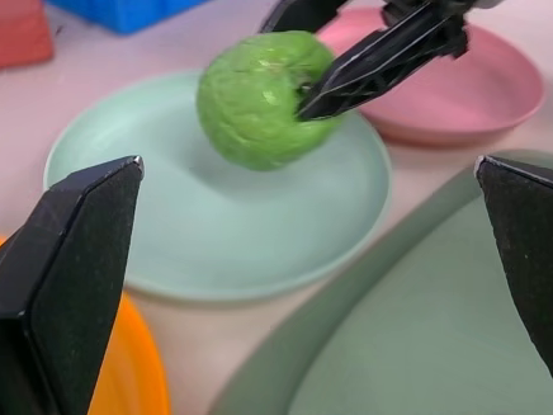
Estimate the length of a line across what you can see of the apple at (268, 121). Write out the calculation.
Actual size ≈ 6.4 cm
Endpoints: (260, 34), (273, 169)
Size in the image = √((273 − 260)² + (169 − 34)²) = 136 px
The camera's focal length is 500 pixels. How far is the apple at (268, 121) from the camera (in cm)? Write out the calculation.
Distance from the camera = focal length × actual size ÷ size in the image = 500 × 6.4 ÷ 136 = 23.5 cm
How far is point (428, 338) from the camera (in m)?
0.217
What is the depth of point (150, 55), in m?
0.427
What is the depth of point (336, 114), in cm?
23.3
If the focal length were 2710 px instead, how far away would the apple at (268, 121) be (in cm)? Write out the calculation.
Distance from the camera = focal length × actual size ÷ size in the image = 2710 × 6.4 ÷ 136 = 127.5 cm
